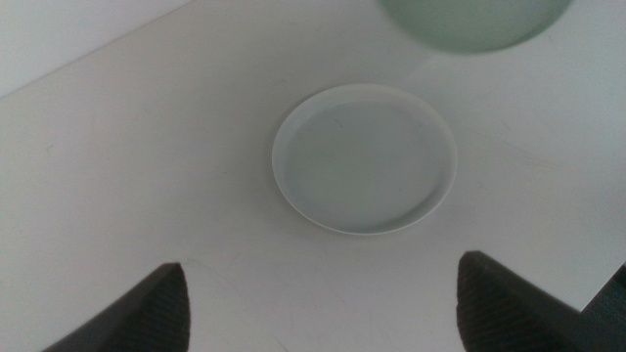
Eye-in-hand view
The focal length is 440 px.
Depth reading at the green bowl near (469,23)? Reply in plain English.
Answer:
The camera sees the green bowl near (469,23) at a depth of 0.384 m.
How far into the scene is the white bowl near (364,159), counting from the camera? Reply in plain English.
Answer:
Measured from the camera, the white bowl near (364,159) is 0.464 m away.
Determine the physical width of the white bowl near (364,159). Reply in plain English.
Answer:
Edge to edge, the white bowl near (364,159) spans 0.190 m.
